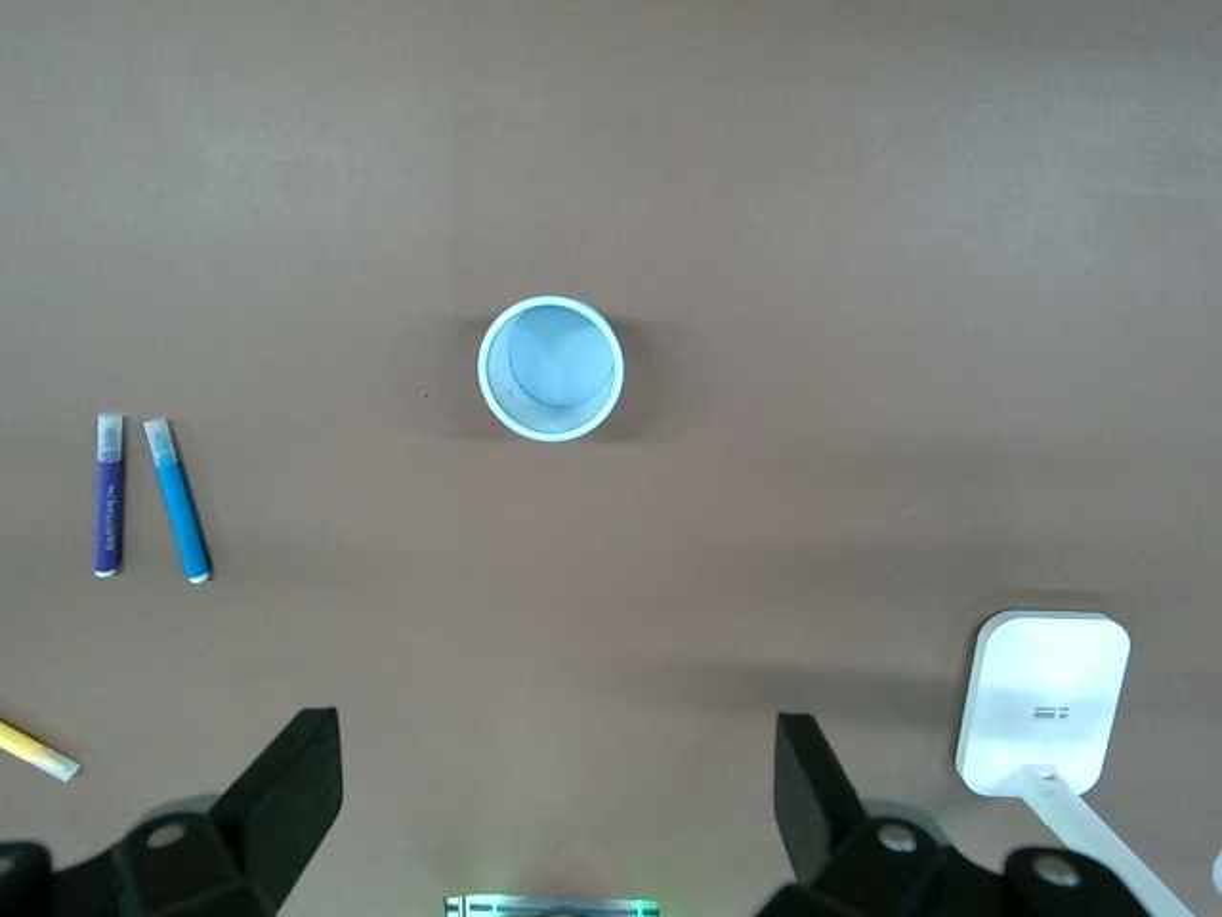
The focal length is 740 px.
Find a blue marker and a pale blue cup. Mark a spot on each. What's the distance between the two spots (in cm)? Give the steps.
Blue marker: pixel (178, 526), depth ≈ 57.4 cm
Pale blue cup: pixel (550, 369), depth ≈ 54.9 cm
Difference across the image ≈ 31.7 cm
Depth difference = 57.4 - 54.9 = 2.5 cm
Distance = sqrt(difference across the image^2 + depth difference^2) = sqrt(31.7^2 + 2.5^2) = 31.8 cm
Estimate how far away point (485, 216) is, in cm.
52.8
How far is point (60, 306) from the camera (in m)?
0.544
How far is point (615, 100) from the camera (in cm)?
50.9
